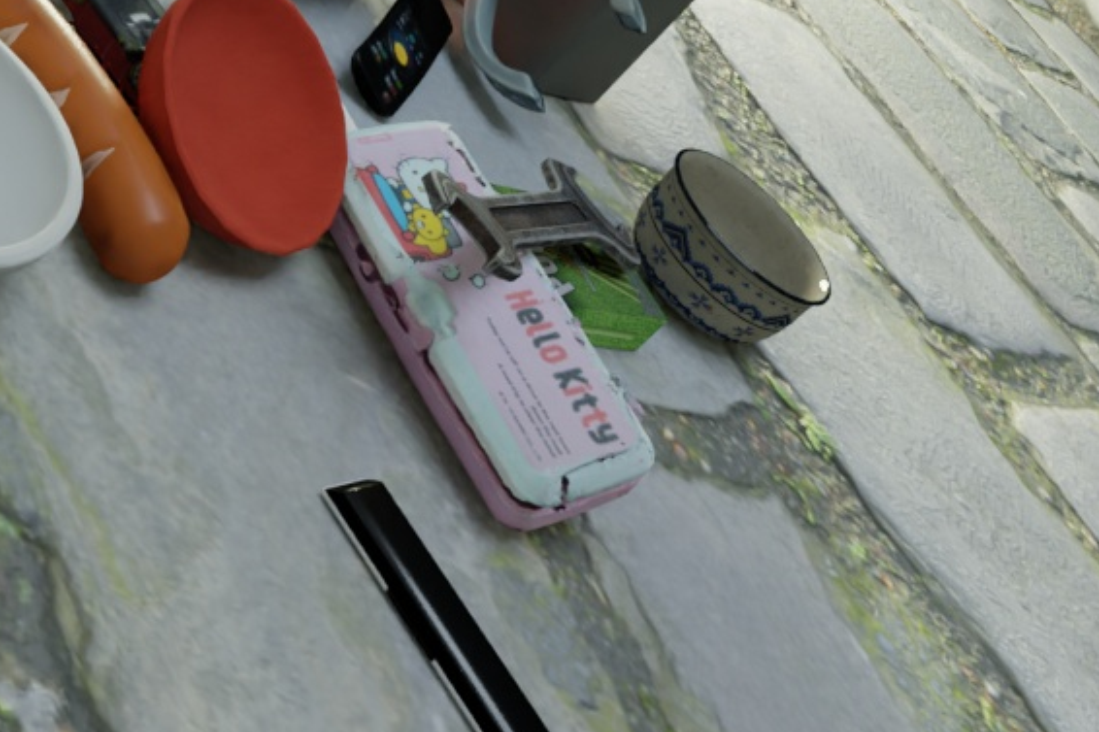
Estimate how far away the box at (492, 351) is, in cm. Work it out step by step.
Edge pixels: (364, 127), (590, 506)
Physical size ≈ 19.2 cm
Size in the image = √((590 − 364)² + (506 − 127)²) = 441 px
Focal length ≈ 1780 px
Distance from the camera = focal length × physical size ÷ size in the image = 1780 × 19.2 ÷ 441 = 77.5 cm
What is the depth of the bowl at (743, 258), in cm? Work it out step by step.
Edge pixels: (665, 173), (821, 305)
Physical size ≈ 11.6 cm
Size in the image = √((821 − 665)² + (305 − 173)²) = 204 px
Distance from the camera = focal length × physical size ÷ size in the image = 1780 × 11.6 ÷ 204 = 101.2 cm
